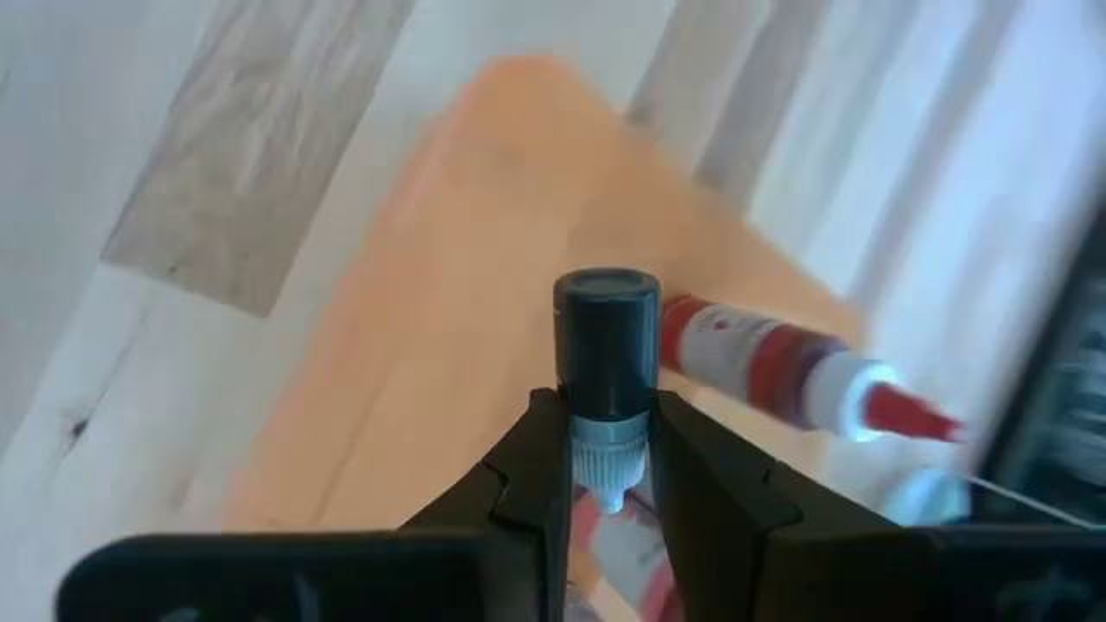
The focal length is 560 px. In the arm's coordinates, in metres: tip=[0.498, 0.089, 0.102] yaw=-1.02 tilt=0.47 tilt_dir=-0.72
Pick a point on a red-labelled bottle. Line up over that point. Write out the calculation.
Red-labelled bottle: at (781, 365)
Going straight down, the gripper lands at: (450, 304)
Error right in the picture ≈ 0.094 m
Error up in the picture ≈ -0.017 m
Picture right, in the arm's axes = (cos(yaw), sin(yaw)) = (cos(-1.02), sin(-1.02)) = (0.523, -0.852)
Picture up, in the arm's axes = (-sin(yaw), cos(yaw)) = (0.852, 0.523)
Move = error right × picture right + error up × picture up = 0.094 × (0.523, -0.852) + (-0.017) × (0.852, 0.523) = (0.035, -0.089) m
New position = tip + move = (0.498, 0.089) + (0.035, -0.089) = (0.533, 0.000) m
Distance to move = √(0.035² + (-0.089)²) = 0.096 m
Lined up to begin with (within 0.02 m)? 0.096 ≥ 0.02, so no
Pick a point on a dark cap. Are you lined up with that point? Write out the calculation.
Dark cap: at (605, 296)
Going straight down, the gripper lands at: (450, 304)
Error right in the picture ≈ -0.008 m (measured parallel to the ground, though from here the point appears right of the landing spot)
Error up in the picture ≈ 0.025 m
Picture right, in the arm's axes = (cos(yaw), sin(yaw)) = (cos(-1.02), sin(-1.02)) = (0.523, -0.852)
Picture up, in the arm's axes = (-sin(yaw), cos(yaw)) = (0.852, 0.523)
Move = error right × picture right + error up × picture up = -0.008 × (0.523, -0.852) + 0.025 × (0.852, 0.523) = (0.017, 0.020) m
New position = tip + move = (0.498, 0.089) + (0.017, 0.020) = (0.515, 0.109) m
Distance to move = √(0.017² + 0.020²) = 0.026 m
Lined up (within 0.02 m)? 0.026 ≥ 0.02, so no
